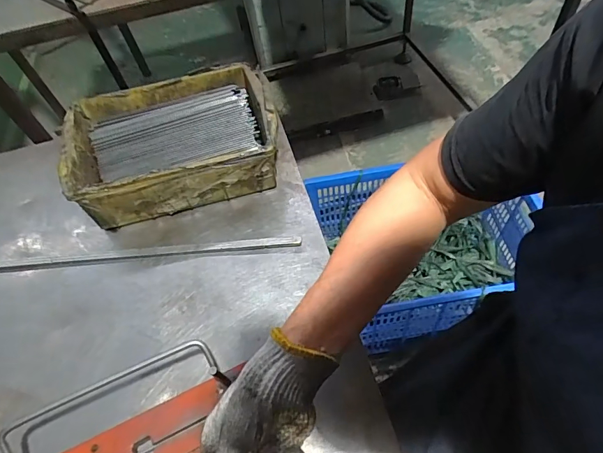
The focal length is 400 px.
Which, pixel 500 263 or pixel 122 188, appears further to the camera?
pixel 500 263

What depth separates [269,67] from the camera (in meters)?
1.635

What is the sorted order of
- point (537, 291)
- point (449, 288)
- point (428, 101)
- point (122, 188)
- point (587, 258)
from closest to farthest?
point (587, 258)
point (537, 291)
point (122, 188)
point (449, 288)
point (428, 101)

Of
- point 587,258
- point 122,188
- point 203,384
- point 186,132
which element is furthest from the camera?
point 186,132

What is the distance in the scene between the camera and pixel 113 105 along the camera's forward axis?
1.798 feet

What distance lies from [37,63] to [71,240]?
155.1 centimetres

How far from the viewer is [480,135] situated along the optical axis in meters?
0.292

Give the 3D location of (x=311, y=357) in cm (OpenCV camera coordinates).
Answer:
(0.8, 10.0, 30.3)

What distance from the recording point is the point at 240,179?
48.4cm

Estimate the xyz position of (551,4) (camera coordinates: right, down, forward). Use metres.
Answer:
(1.155, -1.024, 1.765)

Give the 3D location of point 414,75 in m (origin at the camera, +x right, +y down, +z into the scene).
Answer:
(0.474, -0.632, 1.627)

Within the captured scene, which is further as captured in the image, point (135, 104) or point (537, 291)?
point (135, 104)

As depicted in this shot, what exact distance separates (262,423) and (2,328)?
0.332 meters

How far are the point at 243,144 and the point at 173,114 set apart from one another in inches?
4.19

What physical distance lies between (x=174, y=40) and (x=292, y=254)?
77.37 inches

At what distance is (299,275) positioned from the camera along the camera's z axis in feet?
1.461

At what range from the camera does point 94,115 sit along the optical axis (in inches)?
21.63

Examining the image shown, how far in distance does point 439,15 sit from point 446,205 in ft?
6.271

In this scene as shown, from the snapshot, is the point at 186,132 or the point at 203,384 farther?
the point at 186,132

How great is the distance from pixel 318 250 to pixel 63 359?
28.4 centimetres

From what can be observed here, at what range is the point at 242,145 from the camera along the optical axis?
51.3 centimetres

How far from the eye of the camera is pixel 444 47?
1.742 metres

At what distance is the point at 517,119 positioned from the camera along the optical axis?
26.3cm
